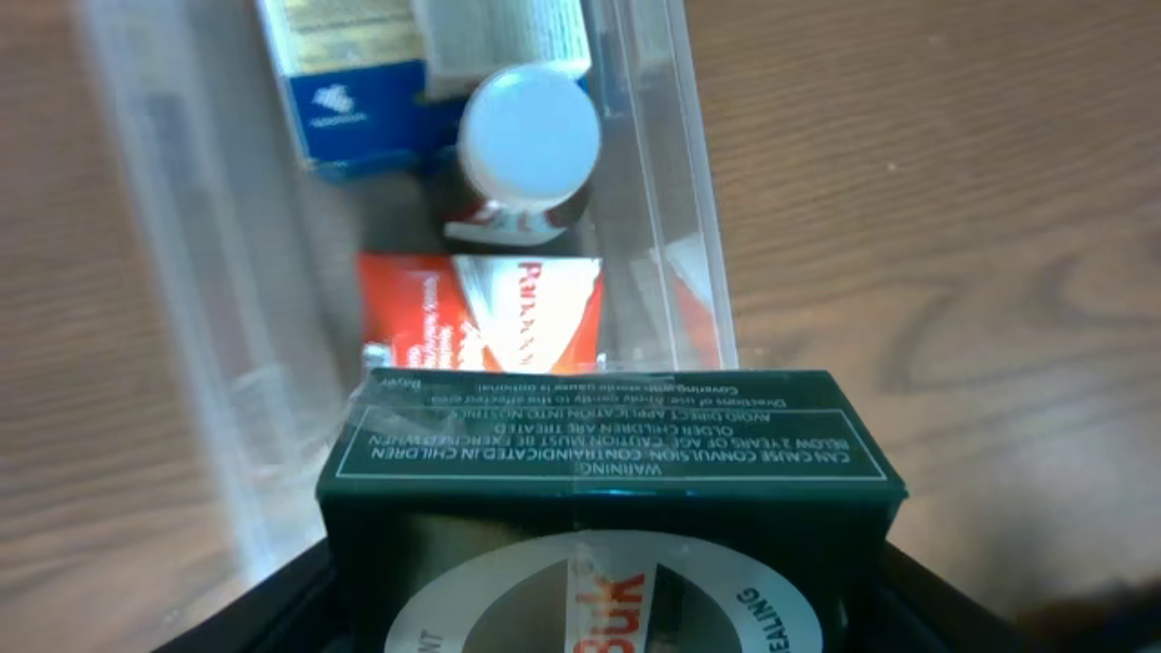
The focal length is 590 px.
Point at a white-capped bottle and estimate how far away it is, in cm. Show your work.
Location: (528, 135)
Opposite edges: (456, 144), (596, 163)
Span in pixels = √((596 - 456)² + (163 - 144)²) = 141 px
True span ≈ 3.1 cm
Distance from the camera = focal length · true span / span in pixels = 590 · 3.1 / 141 = 13.0 cm
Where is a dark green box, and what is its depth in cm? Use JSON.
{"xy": [608, 456], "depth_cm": 6.4}
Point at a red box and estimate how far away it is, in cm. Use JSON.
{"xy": [492, 309], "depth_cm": 20.0}
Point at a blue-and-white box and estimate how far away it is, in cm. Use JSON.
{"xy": [347, 75], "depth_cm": 18.8}
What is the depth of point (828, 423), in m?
0.069
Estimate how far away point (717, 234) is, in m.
0.260
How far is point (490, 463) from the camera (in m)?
0.063
